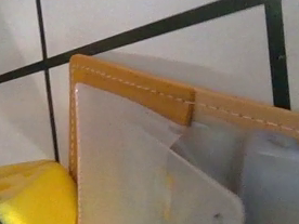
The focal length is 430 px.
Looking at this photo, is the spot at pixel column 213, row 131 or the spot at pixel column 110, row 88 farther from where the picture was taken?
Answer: the spot at pixel column 110, row 88
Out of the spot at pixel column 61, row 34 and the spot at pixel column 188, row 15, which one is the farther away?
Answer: the spot at pixel column 61, row 34
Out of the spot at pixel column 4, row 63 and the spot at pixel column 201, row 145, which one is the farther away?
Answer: the spot at pixel column 4, row 63
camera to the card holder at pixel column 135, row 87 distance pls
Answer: 12.2 centimeters
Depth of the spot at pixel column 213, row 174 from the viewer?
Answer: 10.1 centimeters
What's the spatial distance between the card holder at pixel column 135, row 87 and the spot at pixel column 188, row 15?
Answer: 2.6 centimeters
